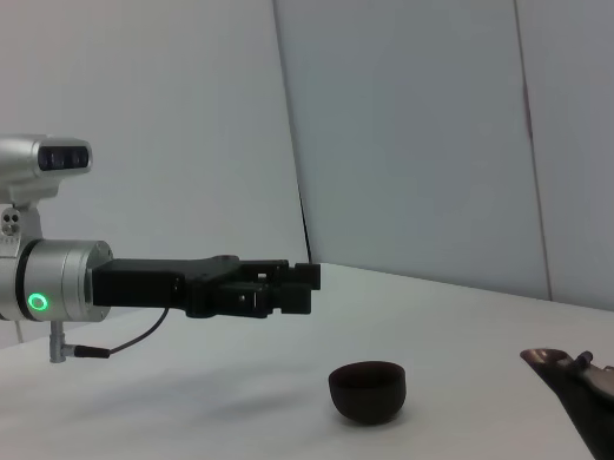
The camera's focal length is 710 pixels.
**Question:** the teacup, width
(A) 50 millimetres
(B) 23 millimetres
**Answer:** A

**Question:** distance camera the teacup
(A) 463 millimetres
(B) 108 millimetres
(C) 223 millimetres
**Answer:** A

